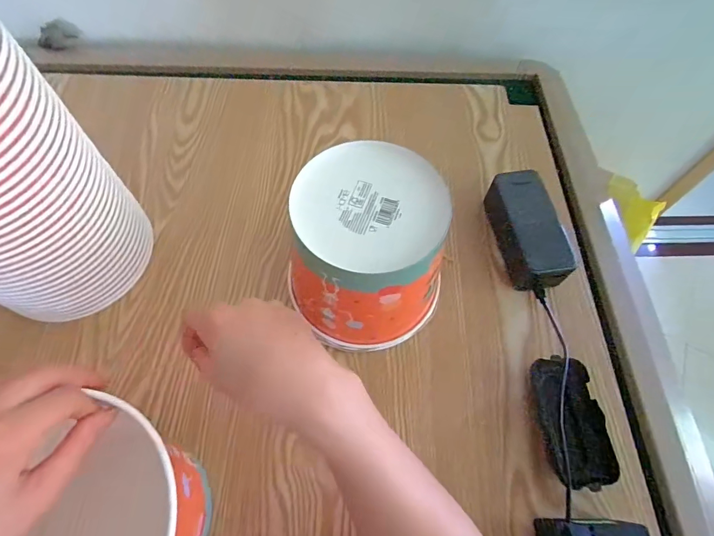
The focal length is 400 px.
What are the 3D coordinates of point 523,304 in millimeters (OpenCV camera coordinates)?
(182, 40, 437)

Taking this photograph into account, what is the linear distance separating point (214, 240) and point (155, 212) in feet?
0.273

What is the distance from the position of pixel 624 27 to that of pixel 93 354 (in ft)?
4.906

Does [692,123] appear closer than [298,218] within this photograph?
No

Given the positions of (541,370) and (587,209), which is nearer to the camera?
(541,370)

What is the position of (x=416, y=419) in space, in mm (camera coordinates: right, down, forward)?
(57, 144, 383)

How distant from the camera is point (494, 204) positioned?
46.5 cm

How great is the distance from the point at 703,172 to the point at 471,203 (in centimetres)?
85.1

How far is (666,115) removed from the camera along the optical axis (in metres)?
0.998

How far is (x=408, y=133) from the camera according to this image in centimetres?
55.0

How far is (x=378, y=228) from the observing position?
32.0cm

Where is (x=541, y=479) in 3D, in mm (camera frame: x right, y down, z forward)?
(163, 187, 354)

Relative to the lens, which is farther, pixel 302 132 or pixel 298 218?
pixel 302 132

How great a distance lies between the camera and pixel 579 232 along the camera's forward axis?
0.488 metres

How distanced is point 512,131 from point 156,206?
1.561ft

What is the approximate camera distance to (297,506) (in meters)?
0.348

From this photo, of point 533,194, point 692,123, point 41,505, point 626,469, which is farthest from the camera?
point 692,123

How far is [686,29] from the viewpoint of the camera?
1029 mm

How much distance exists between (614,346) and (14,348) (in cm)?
61.9

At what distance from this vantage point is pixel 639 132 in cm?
106.7

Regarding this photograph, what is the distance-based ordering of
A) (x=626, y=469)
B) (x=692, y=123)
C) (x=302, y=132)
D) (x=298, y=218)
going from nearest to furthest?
(x=298, y=218) < (x=626, y=469) < (x=302, y=132) < (x=692, y=123)

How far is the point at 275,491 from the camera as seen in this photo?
0.352m

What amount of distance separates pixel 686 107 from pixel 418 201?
1.038 m
